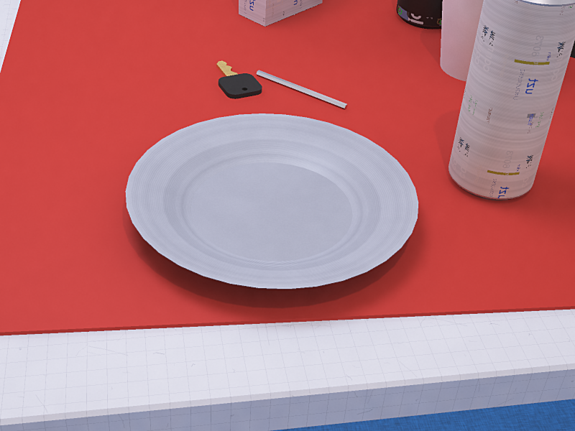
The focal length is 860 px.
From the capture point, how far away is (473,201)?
0.525 m

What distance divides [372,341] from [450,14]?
0.960ft

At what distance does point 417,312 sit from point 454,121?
198 millimetres

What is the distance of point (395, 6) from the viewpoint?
0.745 metres

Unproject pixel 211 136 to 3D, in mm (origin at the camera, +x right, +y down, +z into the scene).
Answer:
(-48, -50, 540)

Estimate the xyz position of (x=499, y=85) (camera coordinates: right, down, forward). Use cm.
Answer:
(11.8, -7.2, 47.8)

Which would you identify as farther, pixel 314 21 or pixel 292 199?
pixel 314 21

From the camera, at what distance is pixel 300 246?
0.475m

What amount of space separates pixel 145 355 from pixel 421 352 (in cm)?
13.5

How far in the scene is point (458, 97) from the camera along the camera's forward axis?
0.625 meters

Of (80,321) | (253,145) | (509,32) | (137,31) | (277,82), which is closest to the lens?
(80,321)

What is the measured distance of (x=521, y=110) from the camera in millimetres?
483

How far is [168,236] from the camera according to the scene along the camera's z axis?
46.0 cm

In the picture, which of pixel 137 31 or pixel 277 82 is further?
pixel 137 31

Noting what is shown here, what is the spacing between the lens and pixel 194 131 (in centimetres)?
53.8

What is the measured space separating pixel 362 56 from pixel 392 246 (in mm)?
250

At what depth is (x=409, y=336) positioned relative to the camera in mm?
434

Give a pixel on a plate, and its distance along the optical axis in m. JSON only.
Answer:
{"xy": [272, 201], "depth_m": 0.506}
